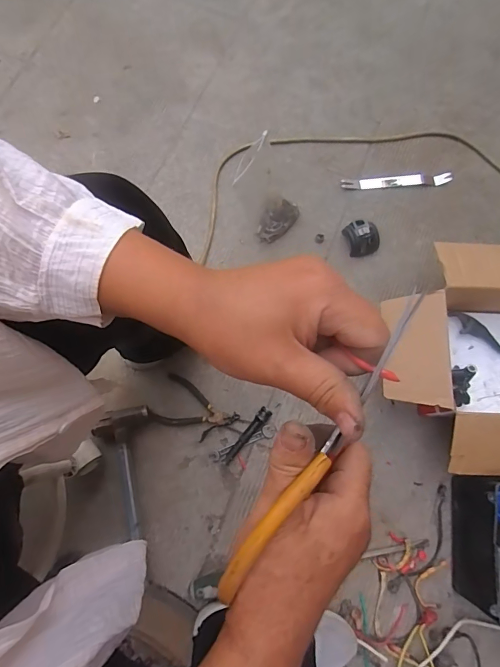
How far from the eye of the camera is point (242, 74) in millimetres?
993

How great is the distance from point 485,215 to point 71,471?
1.00 meters

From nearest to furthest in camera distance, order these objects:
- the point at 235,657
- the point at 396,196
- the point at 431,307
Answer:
the point at 235,657 → the point at 431,307 → the point at 396,196

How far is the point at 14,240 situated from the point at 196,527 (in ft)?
2.03

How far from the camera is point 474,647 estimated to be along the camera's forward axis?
2.214 ft

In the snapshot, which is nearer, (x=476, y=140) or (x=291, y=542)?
(x=291, y=542)

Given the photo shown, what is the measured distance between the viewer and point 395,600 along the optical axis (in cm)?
69.1

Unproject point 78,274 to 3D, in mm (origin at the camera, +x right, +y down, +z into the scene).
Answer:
(-97, -33, 225)

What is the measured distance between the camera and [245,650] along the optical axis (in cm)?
20.0

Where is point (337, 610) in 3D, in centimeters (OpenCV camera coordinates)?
(15.0, 47.7, 68.3)

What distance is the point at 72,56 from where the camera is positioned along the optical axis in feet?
3.35

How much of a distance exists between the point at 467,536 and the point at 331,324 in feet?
2.42

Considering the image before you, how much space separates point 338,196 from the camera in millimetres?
892

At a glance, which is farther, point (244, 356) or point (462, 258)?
point (462, 258)

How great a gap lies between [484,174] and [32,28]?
128.9 centimetres

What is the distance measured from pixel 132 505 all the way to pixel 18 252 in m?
0.58

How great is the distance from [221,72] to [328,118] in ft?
0.99

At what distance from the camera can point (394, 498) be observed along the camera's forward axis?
73.7 cm

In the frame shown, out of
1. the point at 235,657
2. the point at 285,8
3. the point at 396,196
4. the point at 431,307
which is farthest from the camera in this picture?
the point at 285,8

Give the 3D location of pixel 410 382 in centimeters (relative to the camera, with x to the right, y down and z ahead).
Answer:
(27.4, 8.4, 67.7)

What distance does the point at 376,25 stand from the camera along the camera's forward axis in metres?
1.04

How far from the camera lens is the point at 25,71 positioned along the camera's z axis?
1029mm

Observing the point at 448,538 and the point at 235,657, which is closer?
the point at 235,657
